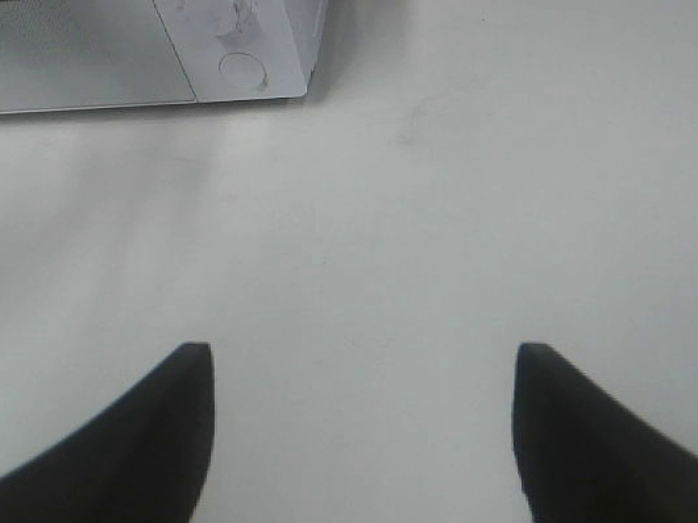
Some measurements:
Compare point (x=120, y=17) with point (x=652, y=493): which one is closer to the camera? point (x=652, y=493)
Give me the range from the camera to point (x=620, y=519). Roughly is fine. 8 cm
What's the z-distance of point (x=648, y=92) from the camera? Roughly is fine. 50 cm
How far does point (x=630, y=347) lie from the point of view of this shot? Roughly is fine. 38 cm
